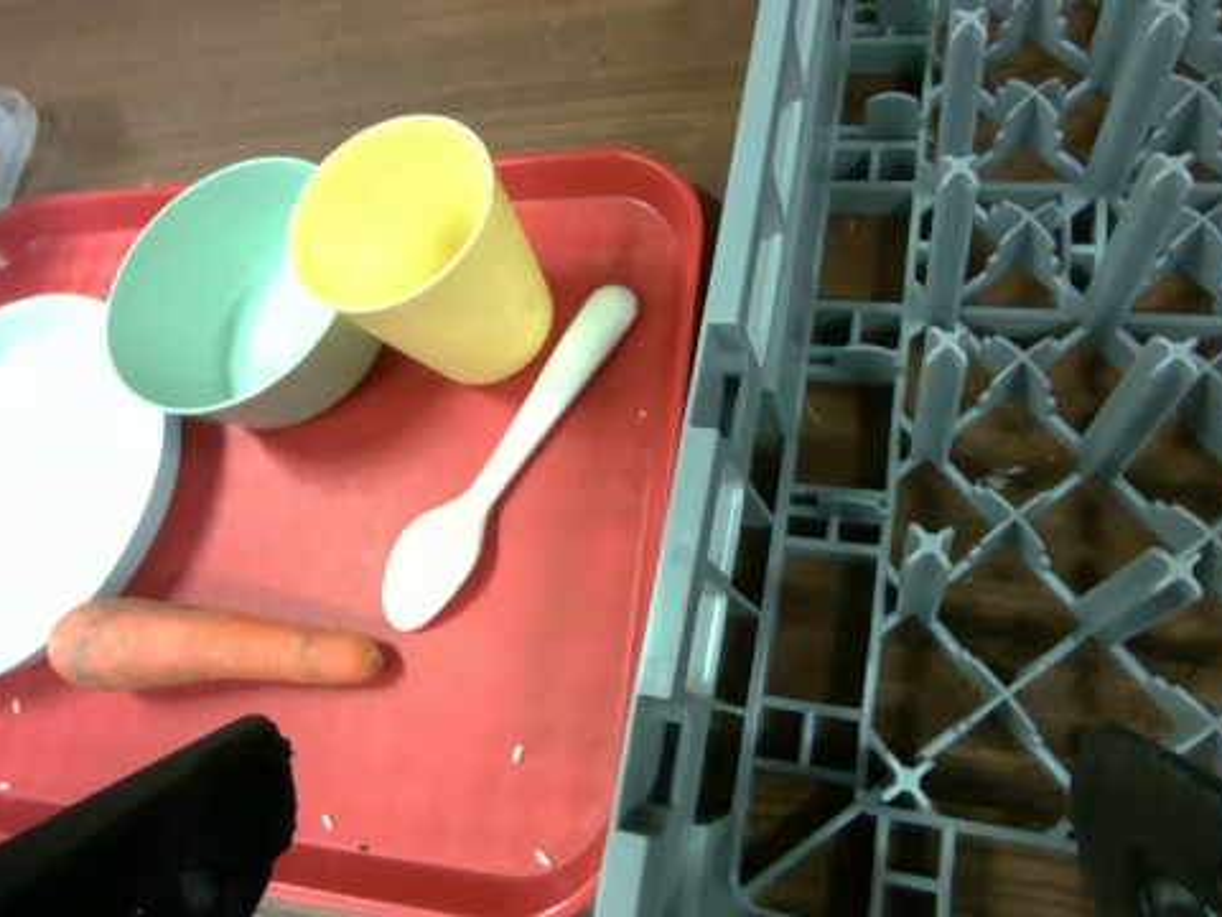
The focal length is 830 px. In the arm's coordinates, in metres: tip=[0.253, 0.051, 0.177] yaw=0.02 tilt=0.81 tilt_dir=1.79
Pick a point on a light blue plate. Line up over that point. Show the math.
Light blue plate: pixel (21, 449)
Going straight down, the gripper lands at: (799, 762)
Offset right in the image ~ -0.361 m
Offset up in the image ~ 0.137 m
Image right, in the arm's axes = (cos(yaw), sin(yaw)) = (cos(0.02), sin(0.02)) = (1.000, 0.020)
Image up, in the arm's axes = (-sin(yaw), cos(yaw)) = (-0.020, 1.000)
Move = offset right * image right + offset up * image up = -0.361 * (1.000, 0.020) + 0.137 * (-0.020, 1.000) = (-0.364, 0.130) m
New position = tip + move = (0.253, 0.051) + (-0.364, 0.130) = (-0.111, 0.181) m
Length of the move = sqrt((-0.364)**2 + 0.130**2) = 0.387 m
Lined up before the move (within 0.02 m)? 0.387 >= 0.02, so no
